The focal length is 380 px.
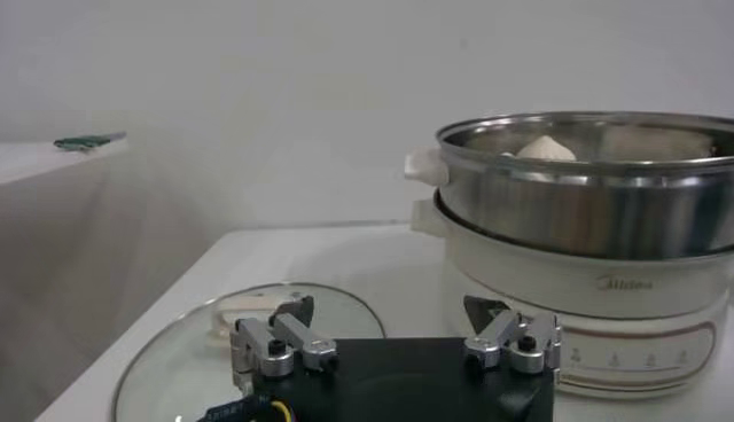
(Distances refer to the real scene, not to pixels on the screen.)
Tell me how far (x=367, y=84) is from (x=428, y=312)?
1.321ft

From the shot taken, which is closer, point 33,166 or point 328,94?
point 33,166

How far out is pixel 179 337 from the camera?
0.455 meters

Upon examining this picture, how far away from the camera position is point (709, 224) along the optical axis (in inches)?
10.11

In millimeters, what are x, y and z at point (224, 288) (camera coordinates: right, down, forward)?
(-219, 110, 561)

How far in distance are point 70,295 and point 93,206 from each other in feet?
0.790

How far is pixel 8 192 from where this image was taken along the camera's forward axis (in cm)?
75.6

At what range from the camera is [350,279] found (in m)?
0.562

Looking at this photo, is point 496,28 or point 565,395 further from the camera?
point 496,28

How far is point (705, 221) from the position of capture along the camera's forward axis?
0.256m

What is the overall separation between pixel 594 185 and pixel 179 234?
761mm

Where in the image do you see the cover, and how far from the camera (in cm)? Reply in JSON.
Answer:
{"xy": [196, 345], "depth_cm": 43.9}

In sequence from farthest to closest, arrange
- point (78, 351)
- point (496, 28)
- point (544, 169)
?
point (78, 351) > point (496, 28) > point (544, 169)

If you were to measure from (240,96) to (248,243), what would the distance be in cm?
26.7

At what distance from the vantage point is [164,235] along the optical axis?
0.781 metres

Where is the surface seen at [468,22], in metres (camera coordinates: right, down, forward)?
(0.160, -0.315, 0.614)

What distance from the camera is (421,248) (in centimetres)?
64.1

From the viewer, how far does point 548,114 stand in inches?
19.17
